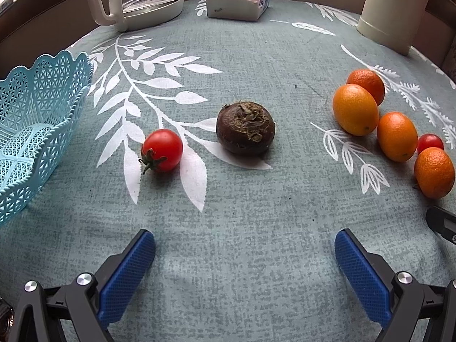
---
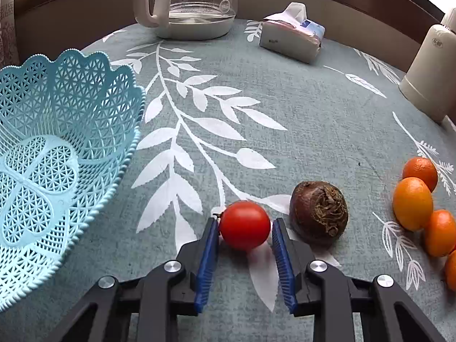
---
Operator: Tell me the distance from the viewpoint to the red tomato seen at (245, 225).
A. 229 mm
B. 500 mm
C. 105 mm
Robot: C. 105 mm
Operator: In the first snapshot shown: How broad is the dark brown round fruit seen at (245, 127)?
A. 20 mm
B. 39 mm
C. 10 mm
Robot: B. 39 mm
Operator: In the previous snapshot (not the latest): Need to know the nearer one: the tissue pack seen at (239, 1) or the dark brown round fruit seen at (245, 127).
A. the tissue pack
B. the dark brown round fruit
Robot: B. the dark brown round fruit
